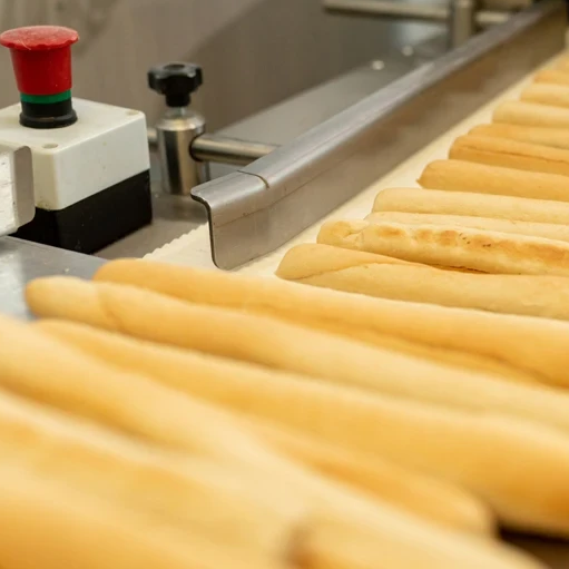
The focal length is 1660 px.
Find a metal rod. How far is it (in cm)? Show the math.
Location: (221, 148)
Edges: (148, 140), (275, 148)
Span in pixels = √((275 - 148)² + (148 - 140)²) = 127 px
True span ≈ 9.7 cm
Depth = focal length × true span / span in pixels = 1660 × 9.7 / 127 = 126.8 cm
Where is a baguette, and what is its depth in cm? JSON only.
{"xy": [332, 359], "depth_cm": 87.3}
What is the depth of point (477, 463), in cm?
80.3
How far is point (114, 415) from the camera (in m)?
0.833
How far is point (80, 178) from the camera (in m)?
1.130
